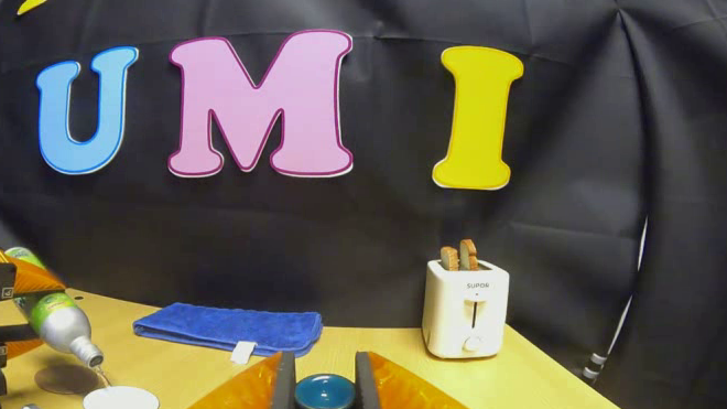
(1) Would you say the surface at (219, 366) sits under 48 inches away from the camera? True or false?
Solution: True
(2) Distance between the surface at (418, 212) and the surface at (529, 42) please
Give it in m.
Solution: Approximately 0.469 metres
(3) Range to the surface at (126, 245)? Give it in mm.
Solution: Approximately 704 millimetres
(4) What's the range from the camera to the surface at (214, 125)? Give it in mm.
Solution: Approximately 679 millimetres
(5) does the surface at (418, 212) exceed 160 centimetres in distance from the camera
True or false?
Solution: False
